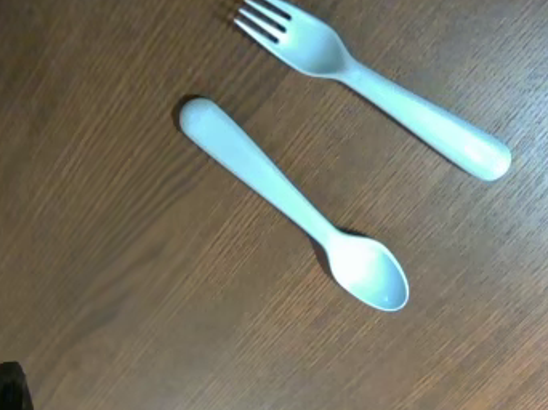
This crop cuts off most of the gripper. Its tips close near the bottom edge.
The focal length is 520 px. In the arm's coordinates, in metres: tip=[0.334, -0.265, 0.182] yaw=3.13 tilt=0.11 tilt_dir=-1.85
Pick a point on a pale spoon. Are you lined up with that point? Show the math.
Pale spoon: pixel (294, 204)
Where the gripper would land: (272, 152)
Offset right in the image ~ 0.011 m
Offset up in the image ~ -0.027 m
Image right, in the arm's axes = (cos(yaw), sin(yaw)) = (cos(3.13), sin(3.13)) = (-1.000, 0.012)
Image up, in the arm's axes = (-sin(yaw), cos(yaw)) = (-0.012, -1.000)
Move = offset right * image right + offset up * image up = 0.011 * (-1.000, 0.012) + (-0.027) * (-0.012, -1.000) = (-0.011, 0.027) m
New position = tip + move = (0.334, -0.265) + (-0.011, 0.027) = (0.323, -0.238) m
Length of the move = sqrt((-0.011)**2 + 0.027**2) = 0.029 m
Lined up (within 0.02 m)? 0.029 >= 0.02, so no
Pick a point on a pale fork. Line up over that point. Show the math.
Pale fork: pixel (374, 84)
Where the gripper would land: (272, 152)
Offset right in the image ~ 0.051 m
Offset up in the image ~ 0.037 m
Image right, in the arm's axes = (cos(yaw), sin(yaw)) = (cos(3.13), sin(3.13)) = (-1.000, 0.012)
Image up, in the arm's axes = (-sin(yaw), cos(yaw)) = (-0.012, -1.000)
Move = offset right * image right + offset up * image up = 0.051 * (-1.000, 0.012) + 0.037 * (-0.012, -1.000) = (-0.051, -0.036) m
New position = tip + move = (0.334, -0.265) + (-0.051, -0.036) = (0.283, -0.301) m
Length of the move = sqrt((-0.051)**2 + (-0.036)**2) = 0.062 m
Lined up before moving (within 0.02 m)? 0.062 >= 0.02, so no
